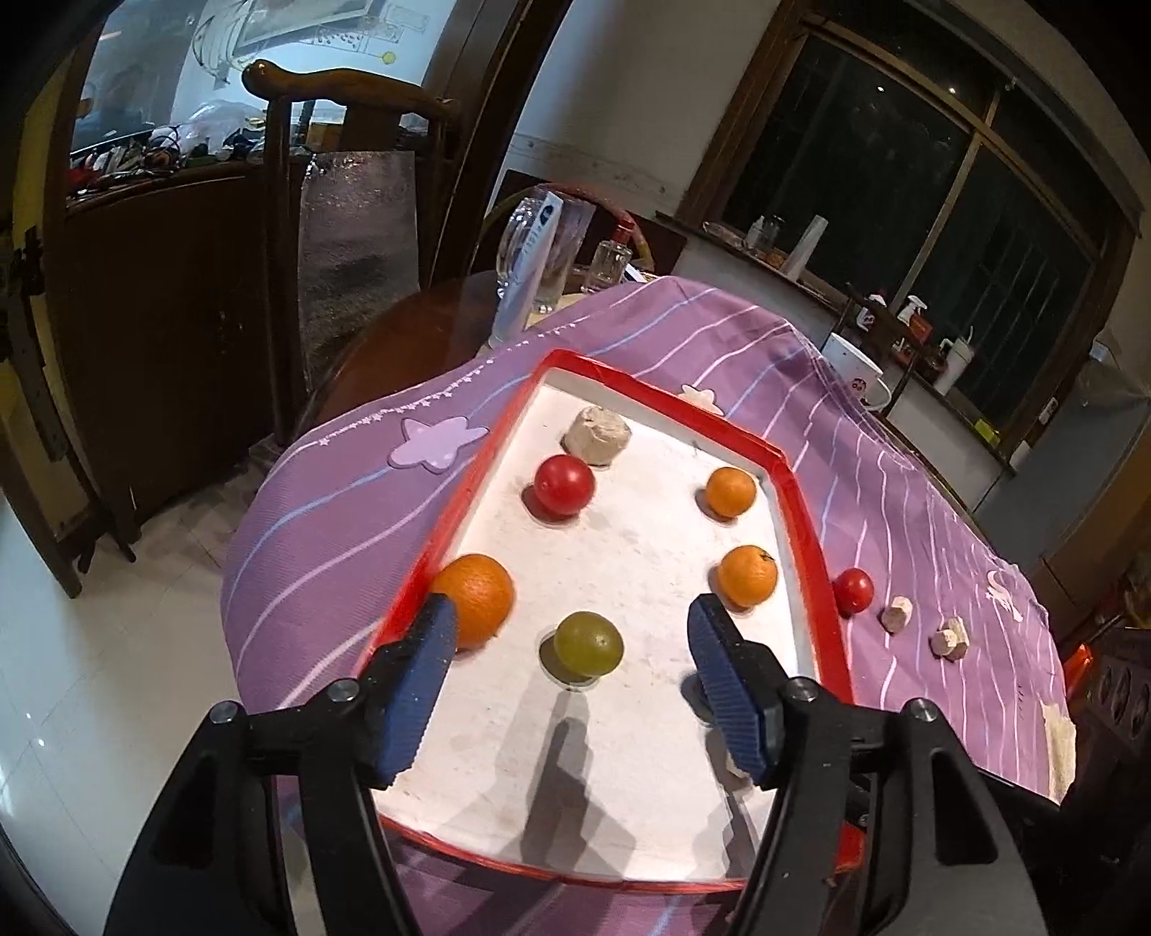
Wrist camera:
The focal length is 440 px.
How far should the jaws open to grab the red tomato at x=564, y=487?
approx. 3.2 centimeters
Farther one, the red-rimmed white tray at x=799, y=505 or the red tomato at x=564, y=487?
the red-rimmed white tray
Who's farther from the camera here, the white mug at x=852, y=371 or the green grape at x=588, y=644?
the white mug
